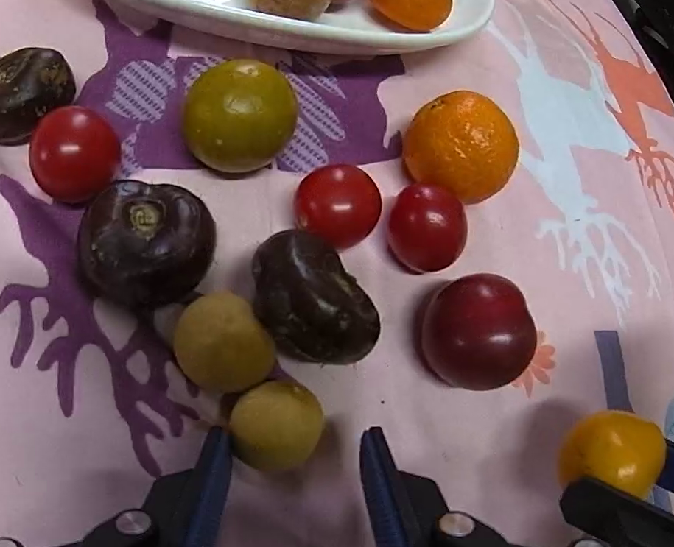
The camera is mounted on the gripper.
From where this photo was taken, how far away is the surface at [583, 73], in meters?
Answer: About 0.281 meters
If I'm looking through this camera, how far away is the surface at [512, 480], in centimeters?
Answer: About 15.6 centimeters
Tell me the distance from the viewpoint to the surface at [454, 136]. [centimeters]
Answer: About 15.6 centimeters
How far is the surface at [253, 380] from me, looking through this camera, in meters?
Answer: About 0.120 meters
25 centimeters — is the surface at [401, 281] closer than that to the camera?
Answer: Yep
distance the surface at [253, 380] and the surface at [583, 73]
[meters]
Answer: About 0.322 meters
